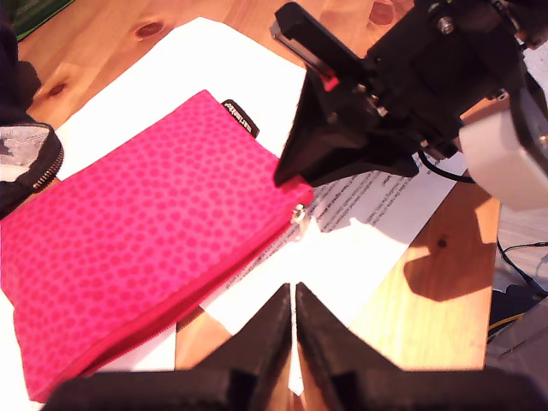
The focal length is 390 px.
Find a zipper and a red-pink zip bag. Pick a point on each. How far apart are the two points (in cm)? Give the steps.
Zipper: pixel (180, 304), depth: about 23.6 cm
Red-pink zip bag: pixel (113, 254), depth: about 23.7 cm
Offset across the image: about 5.1 cm
Depth offset = 23.7 - 23.6 = 0.1 cm
Distance = sqrt(offset across the image^2 + depth offset^2) = sqrt(5.1^2 + 0.1^2) = 5.1 cm
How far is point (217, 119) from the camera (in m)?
0.294
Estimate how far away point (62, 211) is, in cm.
25.1
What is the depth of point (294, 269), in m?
0.265
